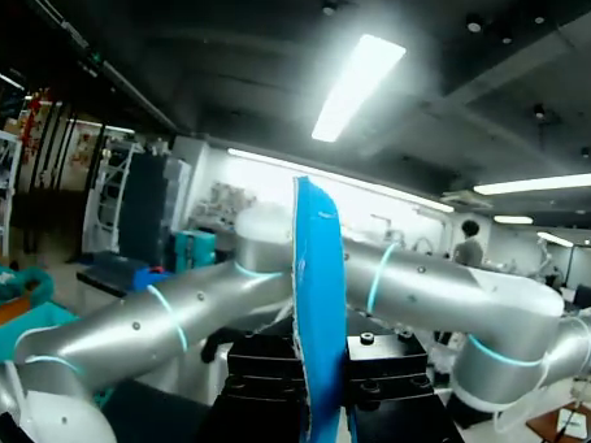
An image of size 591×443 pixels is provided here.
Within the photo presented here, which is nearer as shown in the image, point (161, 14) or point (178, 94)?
point (161, 14)

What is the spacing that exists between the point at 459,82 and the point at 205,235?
253.0cm

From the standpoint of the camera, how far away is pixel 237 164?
194.45 inches

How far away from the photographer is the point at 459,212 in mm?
4894

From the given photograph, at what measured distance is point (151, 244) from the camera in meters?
1.701

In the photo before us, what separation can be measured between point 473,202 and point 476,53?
374.9cm

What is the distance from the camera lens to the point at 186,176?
4.698 metres

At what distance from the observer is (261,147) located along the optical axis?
187.74 inches

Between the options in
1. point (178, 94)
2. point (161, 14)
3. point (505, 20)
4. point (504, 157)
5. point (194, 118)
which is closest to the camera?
point (505, 20)

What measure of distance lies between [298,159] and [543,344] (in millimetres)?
4741

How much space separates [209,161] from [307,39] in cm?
316.4

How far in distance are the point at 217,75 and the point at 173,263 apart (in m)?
2.911

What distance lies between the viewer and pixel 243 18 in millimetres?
2241

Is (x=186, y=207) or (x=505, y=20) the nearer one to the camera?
(x=505, y=20)

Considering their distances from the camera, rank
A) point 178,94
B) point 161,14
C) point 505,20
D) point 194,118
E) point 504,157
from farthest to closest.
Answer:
1. point 194,118
2. point 178,94
3. point 504,157
4. point 161,14
5. point 505,20

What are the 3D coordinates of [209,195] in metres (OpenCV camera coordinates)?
(-1.583, -0.464, 4.878)

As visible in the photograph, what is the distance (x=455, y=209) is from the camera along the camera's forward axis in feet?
16.006

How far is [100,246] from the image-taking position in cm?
340.8

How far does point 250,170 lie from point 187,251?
317.1 cm

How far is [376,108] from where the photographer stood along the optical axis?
3.176 meters

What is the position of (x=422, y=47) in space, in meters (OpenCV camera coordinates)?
(1.122, -1.595, 1.940)

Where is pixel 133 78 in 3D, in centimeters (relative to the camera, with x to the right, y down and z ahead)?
(-245.1, -202.7, 311.1)

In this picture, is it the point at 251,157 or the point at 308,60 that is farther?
the point at 251,157
